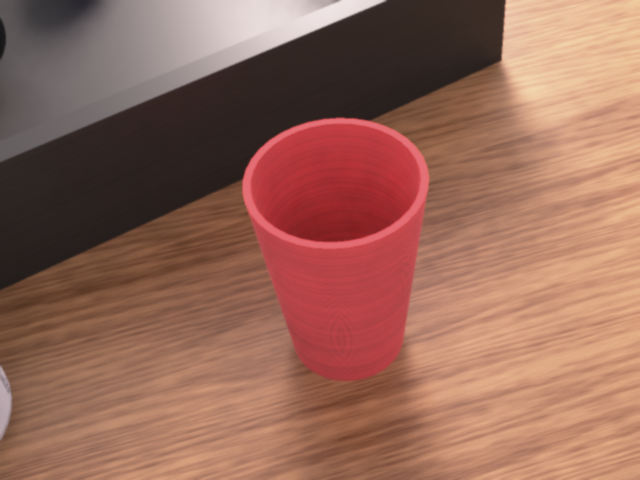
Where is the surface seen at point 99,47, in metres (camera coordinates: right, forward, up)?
(-0.137, 0.646, 0.120)

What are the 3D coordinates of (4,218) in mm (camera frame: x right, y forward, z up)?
(-149, 492, 10)

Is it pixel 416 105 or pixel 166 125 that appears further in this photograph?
pixel 416 105

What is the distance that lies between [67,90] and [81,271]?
14.5 centimetres

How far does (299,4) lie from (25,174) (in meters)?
0.249

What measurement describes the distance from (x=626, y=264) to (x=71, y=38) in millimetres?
368

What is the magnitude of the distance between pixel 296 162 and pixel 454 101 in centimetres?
18.1

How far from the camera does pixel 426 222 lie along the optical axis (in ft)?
1.737

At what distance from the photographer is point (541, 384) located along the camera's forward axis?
458 millimetres

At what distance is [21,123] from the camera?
60.1cm

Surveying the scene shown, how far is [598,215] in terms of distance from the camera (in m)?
0.524

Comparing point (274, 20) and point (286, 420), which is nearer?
point (286, 420)

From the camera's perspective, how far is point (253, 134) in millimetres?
544

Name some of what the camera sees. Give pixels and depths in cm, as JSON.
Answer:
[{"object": "cup", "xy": [332, 204], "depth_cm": 46.1}]

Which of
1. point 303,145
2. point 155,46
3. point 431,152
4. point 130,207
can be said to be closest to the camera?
point 303,145

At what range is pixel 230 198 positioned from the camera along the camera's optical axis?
551mm

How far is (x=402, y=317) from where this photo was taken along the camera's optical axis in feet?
1.477

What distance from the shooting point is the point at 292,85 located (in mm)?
537
